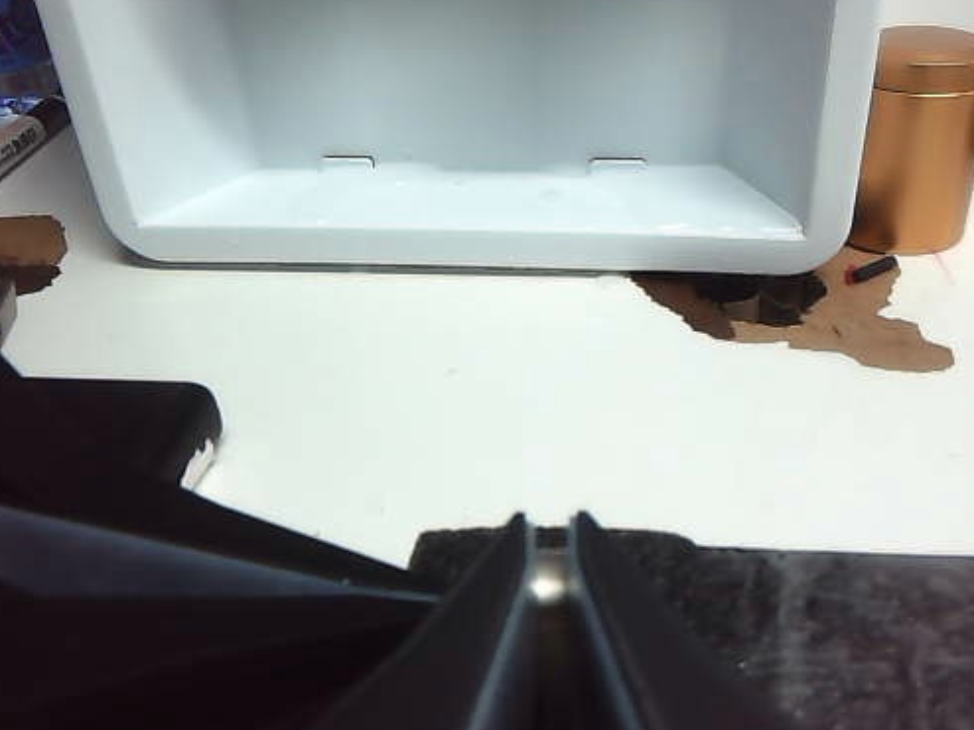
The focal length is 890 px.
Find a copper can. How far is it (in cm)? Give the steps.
Position in the image: (921, 133)
Endpoints: (907, 256), (942, 27)
Size in pixels = √((942 - 907)² + (256 - 27)²) = 232 px
Real size ≈ 7.4 cm
Distance = focal length × real size / size in pixels = 890 × 7.4 / 232 = 28.4 cm
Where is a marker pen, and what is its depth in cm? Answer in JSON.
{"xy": [0, 154], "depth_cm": 41.7}
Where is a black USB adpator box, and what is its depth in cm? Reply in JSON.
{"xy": [99, 417], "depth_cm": 21.7}
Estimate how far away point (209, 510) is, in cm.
12.0
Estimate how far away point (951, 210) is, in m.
0.300
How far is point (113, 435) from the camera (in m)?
0.213
